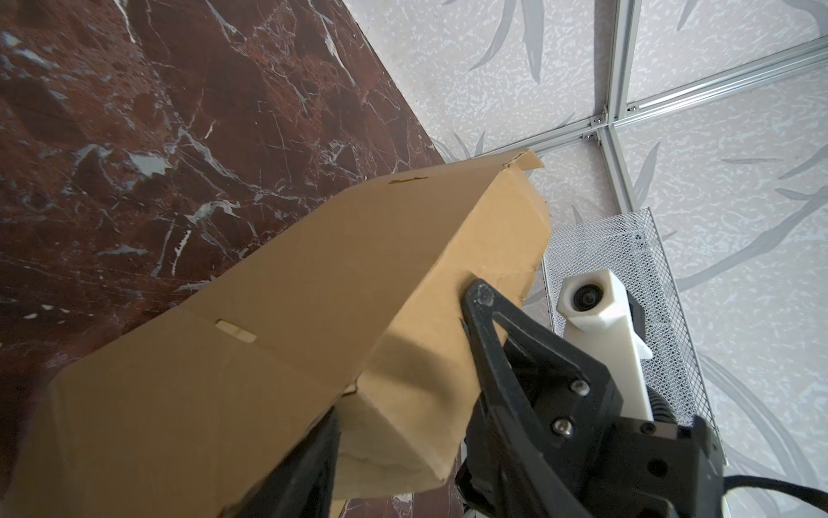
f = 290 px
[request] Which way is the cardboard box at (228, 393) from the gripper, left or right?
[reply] left
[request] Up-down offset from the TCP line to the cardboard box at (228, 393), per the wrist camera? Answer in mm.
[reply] 7 up
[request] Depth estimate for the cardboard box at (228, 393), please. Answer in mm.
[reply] 97
